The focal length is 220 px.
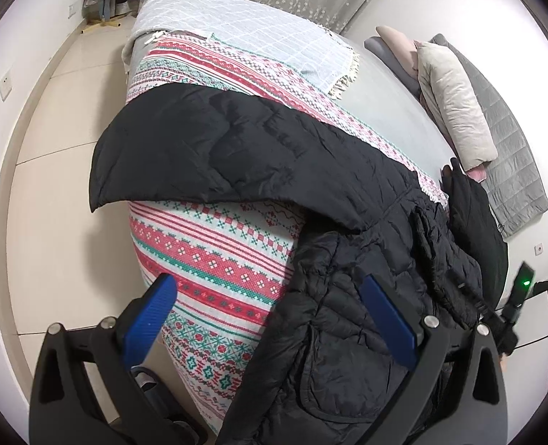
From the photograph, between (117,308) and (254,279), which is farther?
(117,308)

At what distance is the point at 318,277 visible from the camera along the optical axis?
179mm

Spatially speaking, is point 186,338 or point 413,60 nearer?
point 186,338

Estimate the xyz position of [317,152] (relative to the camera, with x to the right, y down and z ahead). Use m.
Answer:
(0.047, -0.076, 0.228)

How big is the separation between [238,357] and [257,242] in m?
0.102

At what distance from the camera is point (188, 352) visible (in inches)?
6.11

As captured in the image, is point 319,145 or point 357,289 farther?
point 319,145

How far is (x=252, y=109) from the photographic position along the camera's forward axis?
229mm

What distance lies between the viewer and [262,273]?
0.184m

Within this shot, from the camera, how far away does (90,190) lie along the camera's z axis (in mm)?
209

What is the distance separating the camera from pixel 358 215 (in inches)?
8.50

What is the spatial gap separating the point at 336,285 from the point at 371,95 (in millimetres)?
670

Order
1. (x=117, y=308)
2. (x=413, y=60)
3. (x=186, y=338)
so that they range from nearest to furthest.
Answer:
(x=186, y=338) → (x=117, y=308) → (x=413, y=60)

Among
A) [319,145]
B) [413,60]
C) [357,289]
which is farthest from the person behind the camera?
[413,60]

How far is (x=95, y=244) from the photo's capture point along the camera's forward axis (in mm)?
459

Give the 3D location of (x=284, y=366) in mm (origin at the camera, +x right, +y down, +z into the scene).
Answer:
(8, 106, 137)

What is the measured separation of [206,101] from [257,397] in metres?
0.286

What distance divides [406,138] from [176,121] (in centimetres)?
66.2

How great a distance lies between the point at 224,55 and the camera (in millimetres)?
300

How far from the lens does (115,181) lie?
0.176 metres

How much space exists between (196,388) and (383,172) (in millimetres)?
352

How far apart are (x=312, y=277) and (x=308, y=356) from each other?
0.214ft

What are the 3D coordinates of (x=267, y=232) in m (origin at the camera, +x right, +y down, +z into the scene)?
(-0.006, 0.009, 0.204)
